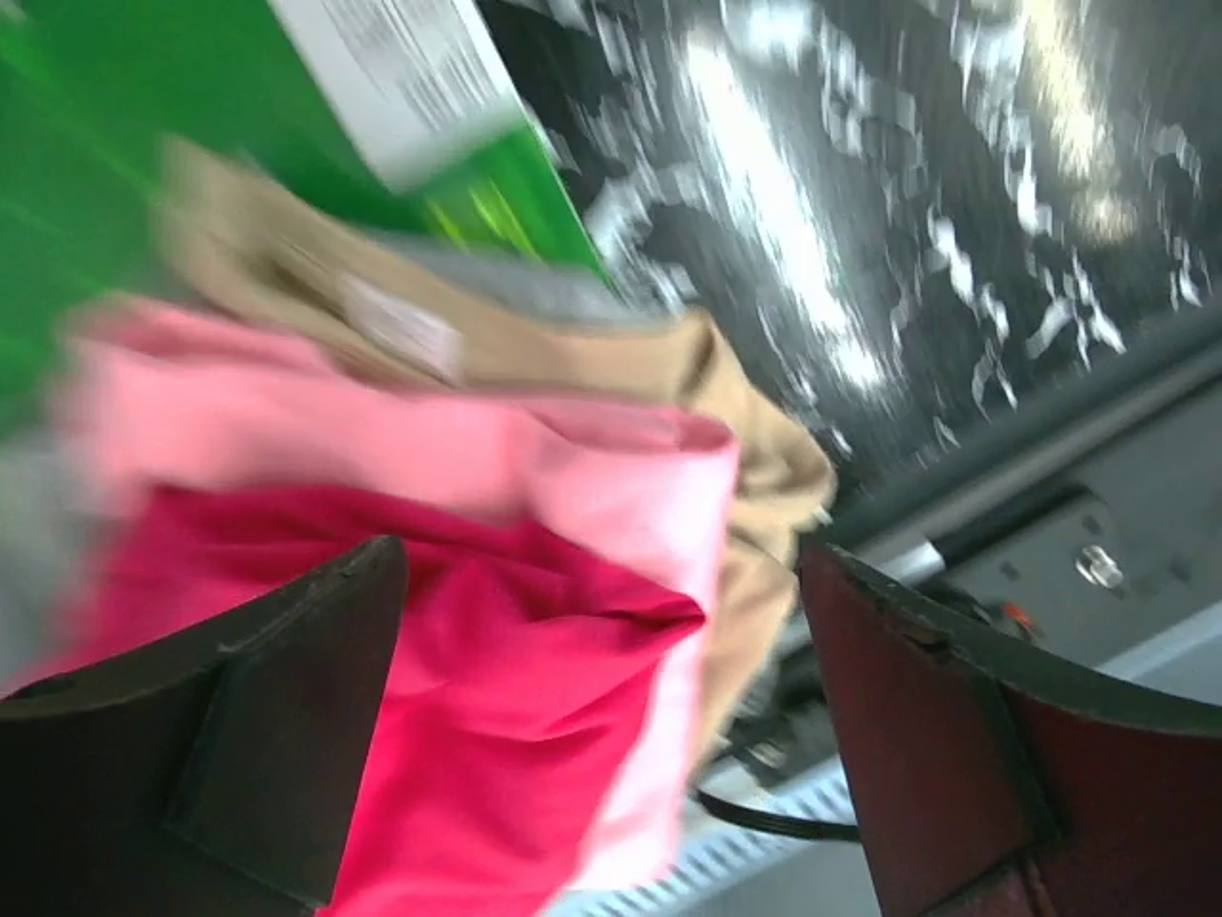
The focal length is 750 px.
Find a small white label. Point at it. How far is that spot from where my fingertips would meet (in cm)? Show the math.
Where the fingertips would meet: at (604, 562), depth ~ 14.9 cm
Small white label: at (388, 319), depth ~ 20.8 cm
Ahead = object depth - fingertip depth = 20.8 - 14.9 = 5.9 cm
Right of the fingertips ~ -6.1 cm
Down from the fingertips ~ -6.0 cm
Straight-line distance = sqrt(ahead**2 + right**2 + down**2) = sqrt(5.9**2 + (-6.1)**2 + (-6.0)**2) = 10.4 cm
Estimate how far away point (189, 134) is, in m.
0.232
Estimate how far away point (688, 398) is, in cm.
25.2
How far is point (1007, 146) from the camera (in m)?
0.267
